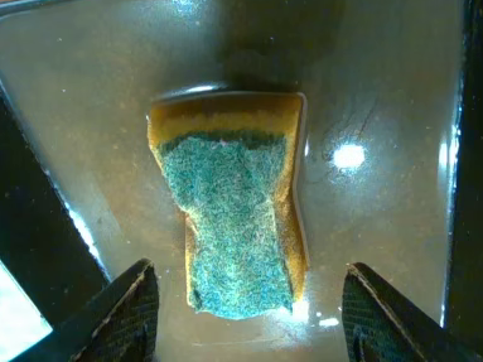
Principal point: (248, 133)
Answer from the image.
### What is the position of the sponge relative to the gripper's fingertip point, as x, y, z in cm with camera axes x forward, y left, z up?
(4.3, 0.8, 3.4)

